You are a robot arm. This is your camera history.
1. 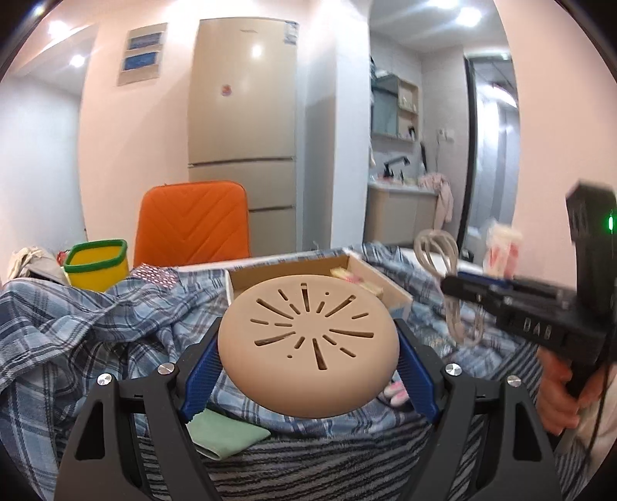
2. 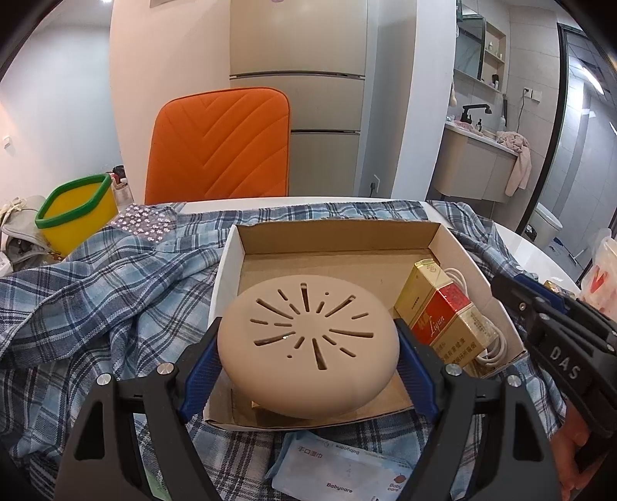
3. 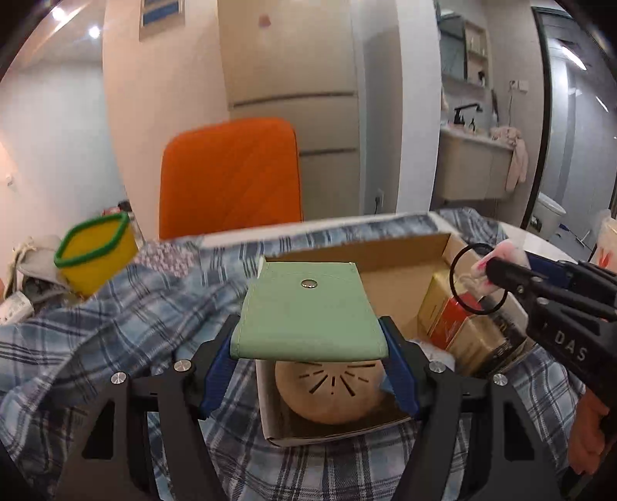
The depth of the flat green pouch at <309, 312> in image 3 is 5 inches.
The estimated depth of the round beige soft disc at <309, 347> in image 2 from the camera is 3 inches.
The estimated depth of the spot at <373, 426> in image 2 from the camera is 5 inches.
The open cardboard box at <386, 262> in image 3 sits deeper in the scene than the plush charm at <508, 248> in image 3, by 6 inches.
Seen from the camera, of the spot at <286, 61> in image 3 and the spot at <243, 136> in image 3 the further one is the spot at <286, 61> in image 3.
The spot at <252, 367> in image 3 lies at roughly 8 inches from the camera.
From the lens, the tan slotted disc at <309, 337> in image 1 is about 3 inches away.
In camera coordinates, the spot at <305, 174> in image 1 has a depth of 65 inches.
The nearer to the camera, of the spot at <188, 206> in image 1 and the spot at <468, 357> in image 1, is the spot at <468, 357> in image 1.
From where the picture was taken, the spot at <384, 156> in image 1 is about 72 inches away.
